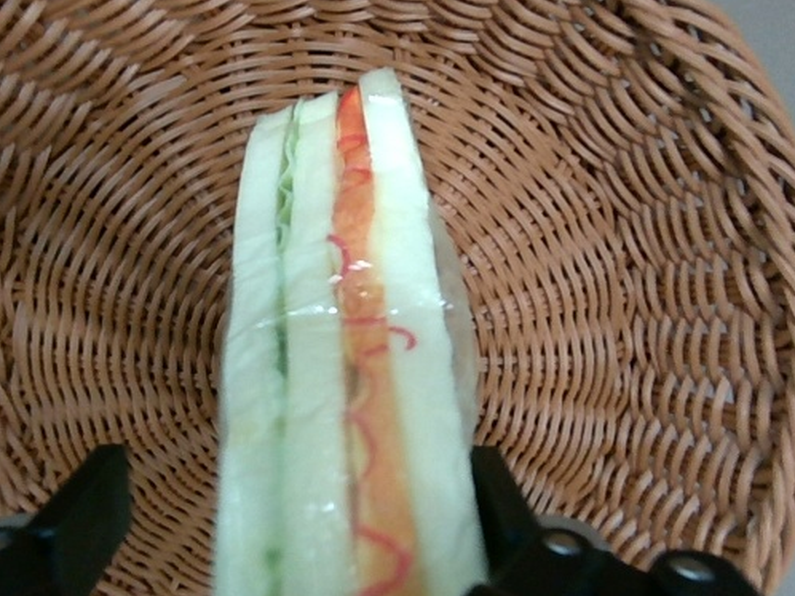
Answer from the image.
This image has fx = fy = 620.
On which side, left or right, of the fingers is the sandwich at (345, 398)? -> Easy: right.
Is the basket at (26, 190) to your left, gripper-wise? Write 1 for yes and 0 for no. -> 1
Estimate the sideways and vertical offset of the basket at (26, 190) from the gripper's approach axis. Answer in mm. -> Go 95 millimeters left and 68 millimeters up.
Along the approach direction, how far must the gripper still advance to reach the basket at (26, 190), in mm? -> 54 millimeters.
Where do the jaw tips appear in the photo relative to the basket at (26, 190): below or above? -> In the photo, the jaw tips are below the basket at (26, 190).
